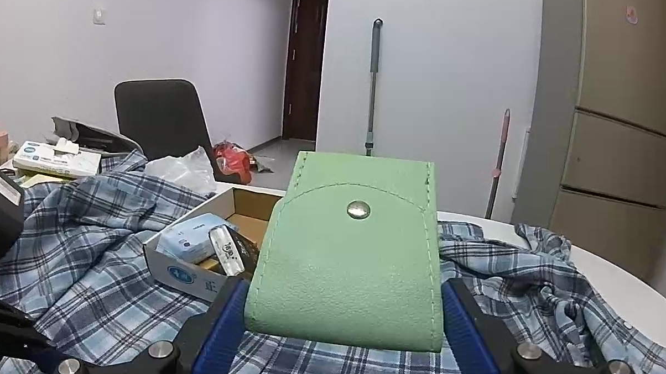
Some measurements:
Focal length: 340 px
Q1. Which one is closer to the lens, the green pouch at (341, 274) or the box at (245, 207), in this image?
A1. green pouch

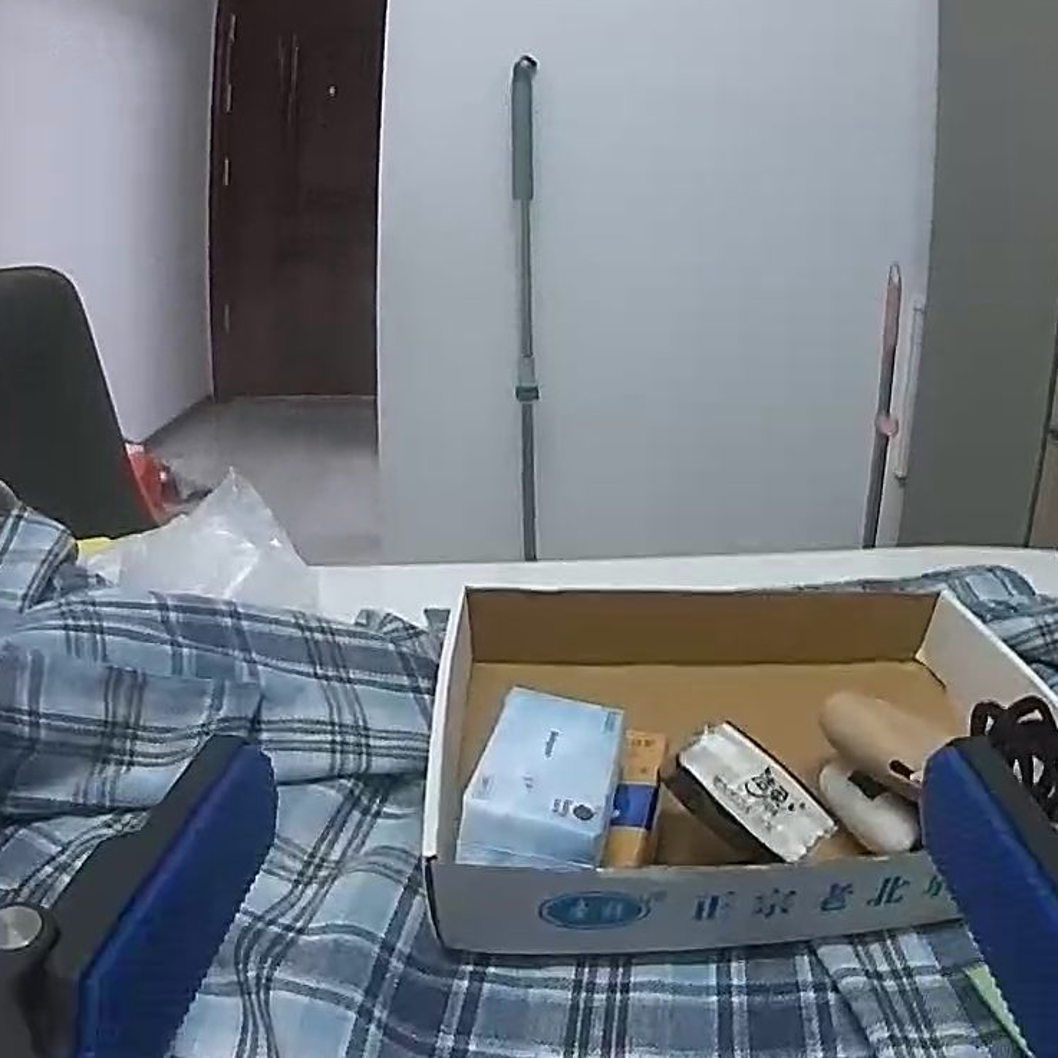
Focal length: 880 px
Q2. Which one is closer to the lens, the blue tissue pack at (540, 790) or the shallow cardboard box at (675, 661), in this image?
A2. blue tissue pack

